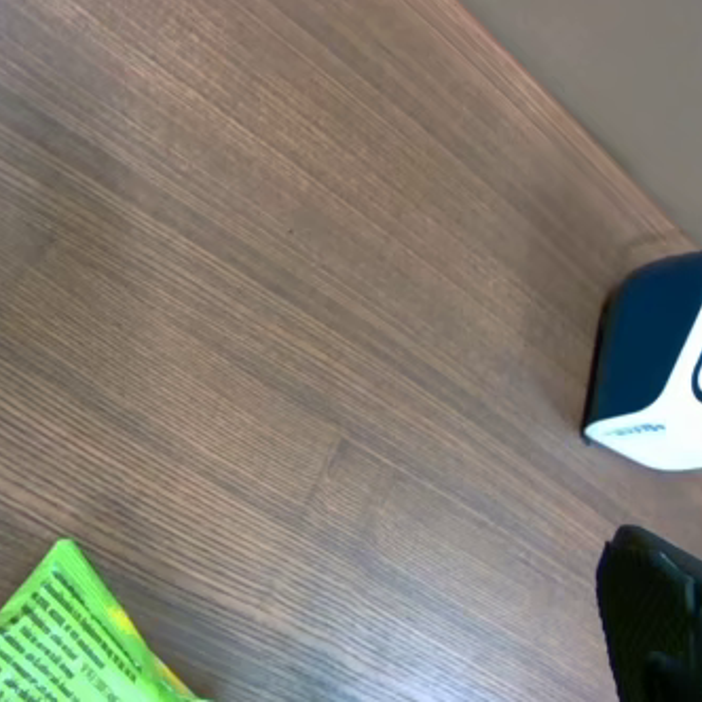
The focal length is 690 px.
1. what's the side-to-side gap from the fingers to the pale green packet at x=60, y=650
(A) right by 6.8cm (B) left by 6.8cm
(B)
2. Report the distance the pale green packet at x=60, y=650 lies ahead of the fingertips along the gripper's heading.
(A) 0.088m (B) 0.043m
(A)
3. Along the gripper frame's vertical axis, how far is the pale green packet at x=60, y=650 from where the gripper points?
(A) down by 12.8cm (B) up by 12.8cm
(A)
